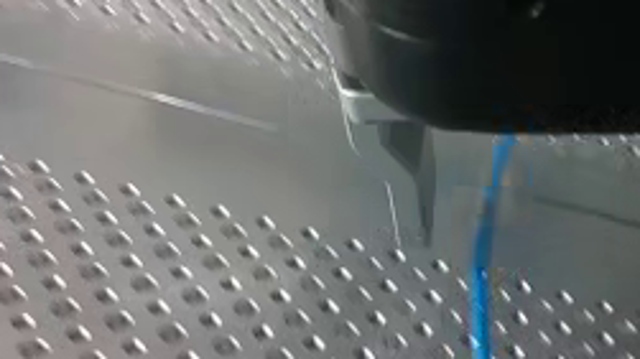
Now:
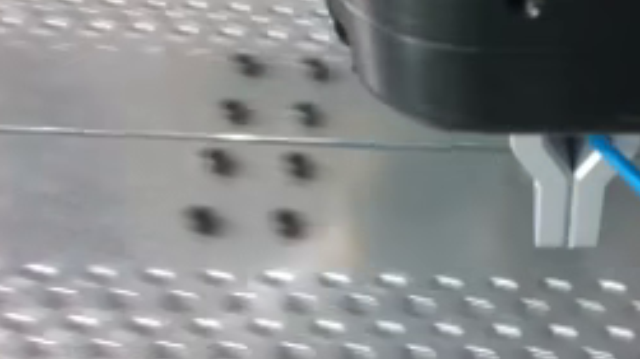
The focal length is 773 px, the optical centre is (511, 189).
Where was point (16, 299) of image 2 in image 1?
out of view
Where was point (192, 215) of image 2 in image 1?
out of view
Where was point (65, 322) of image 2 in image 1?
out of view
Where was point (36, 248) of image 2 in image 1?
out of view
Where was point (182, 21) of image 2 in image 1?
out of view
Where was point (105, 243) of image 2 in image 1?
out of view
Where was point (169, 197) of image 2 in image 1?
out of view
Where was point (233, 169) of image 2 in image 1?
out of view
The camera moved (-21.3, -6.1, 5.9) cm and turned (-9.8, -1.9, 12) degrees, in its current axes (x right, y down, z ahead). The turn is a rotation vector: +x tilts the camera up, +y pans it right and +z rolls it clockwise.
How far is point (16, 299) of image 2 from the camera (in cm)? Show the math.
In image 1: out of view, so can't triangulate
Depth by eye ~ 26.0 cm
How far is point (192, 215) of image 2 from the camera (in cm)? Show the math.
In image 1: out of view, so can't triangulate
Depth by eye ~ 28.9 cm
